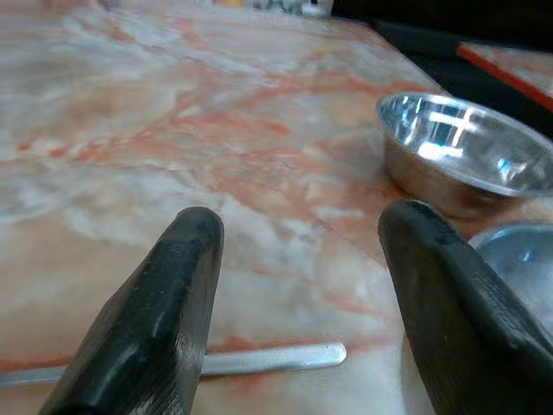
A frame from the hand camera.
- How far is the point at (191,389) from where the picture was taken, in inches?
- 2.8 inches
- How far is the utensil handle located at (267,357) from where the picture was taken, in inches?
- 6.0 inches
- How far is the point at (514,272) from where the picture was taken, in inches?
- 8.0 inches
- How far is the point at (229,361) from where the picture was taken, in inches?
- 5.9 inches
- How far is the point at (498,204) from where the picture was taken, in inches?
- 9.0 inches
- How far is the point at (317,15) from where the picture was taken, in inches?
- 50.7 inches
